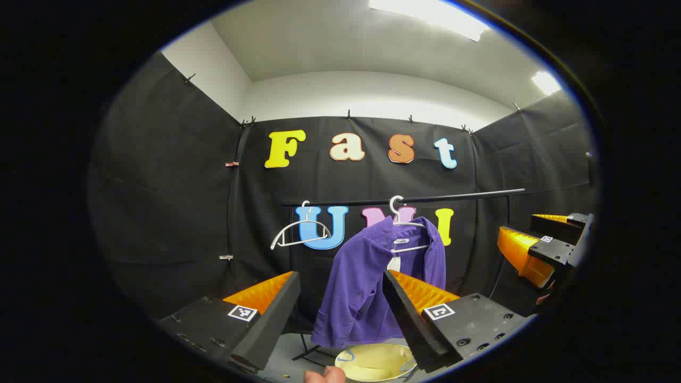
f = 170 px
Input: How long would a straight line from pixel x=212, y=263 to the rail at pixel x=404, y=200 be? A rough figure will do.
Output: About 113 centimeters
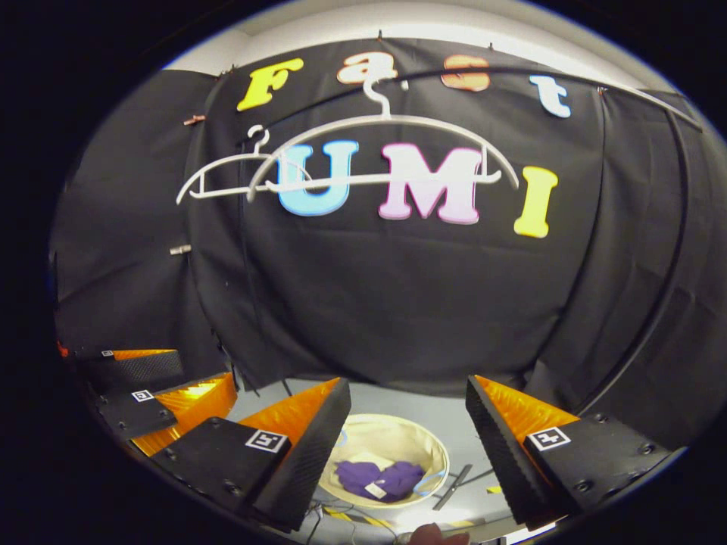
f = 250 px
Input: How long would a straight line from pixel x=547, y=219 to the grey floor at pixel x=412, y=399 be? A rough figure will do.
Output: About 110 centimeters
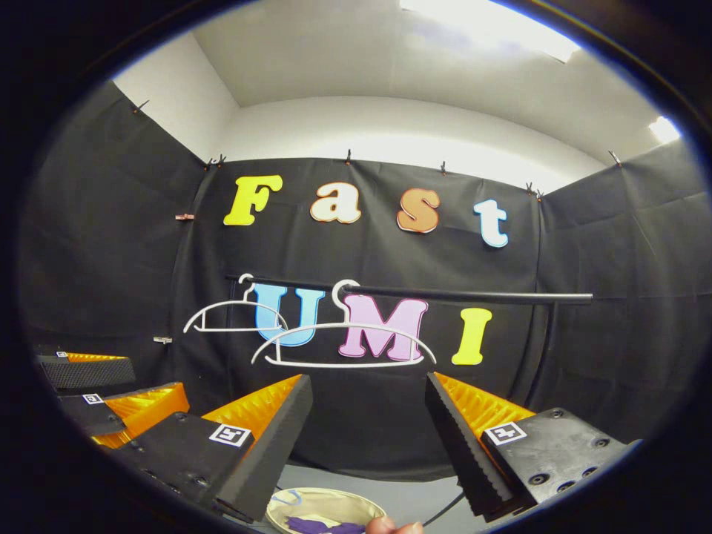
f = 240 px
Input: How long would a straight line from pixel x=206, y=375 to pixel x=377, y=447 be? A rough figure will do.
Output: About 93 centimeters
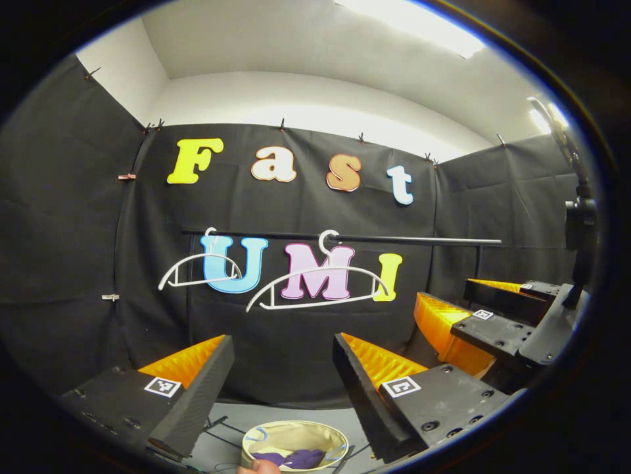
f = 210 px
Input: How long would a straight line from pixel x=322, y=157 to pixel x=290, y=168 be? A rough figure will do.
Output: About 21 centimeters
